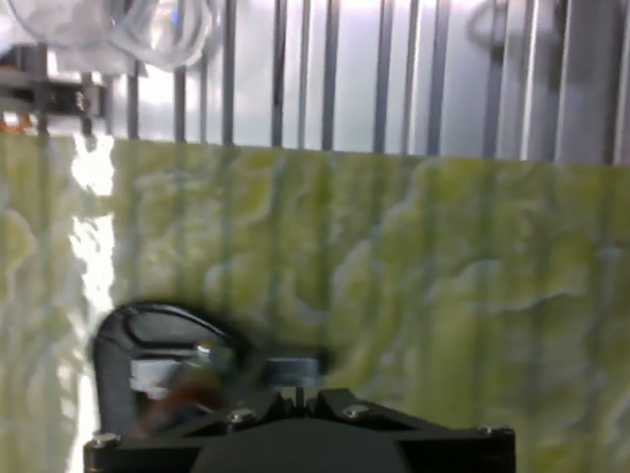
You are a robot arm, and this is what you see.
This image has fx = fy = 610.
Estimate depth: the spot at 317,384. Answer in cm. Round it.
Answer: 50 centimetres
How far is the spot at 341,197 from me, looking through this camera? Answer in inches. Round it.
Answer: 19 inches
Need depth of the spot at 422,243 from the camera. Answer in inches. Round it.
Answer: 19 inches
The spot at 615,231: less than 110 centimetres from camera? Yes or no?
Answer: yes
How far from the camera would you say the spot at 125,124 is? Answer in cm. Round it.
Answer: 49 centimetres
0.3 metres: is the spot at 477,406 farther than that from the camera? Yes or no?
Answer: yes
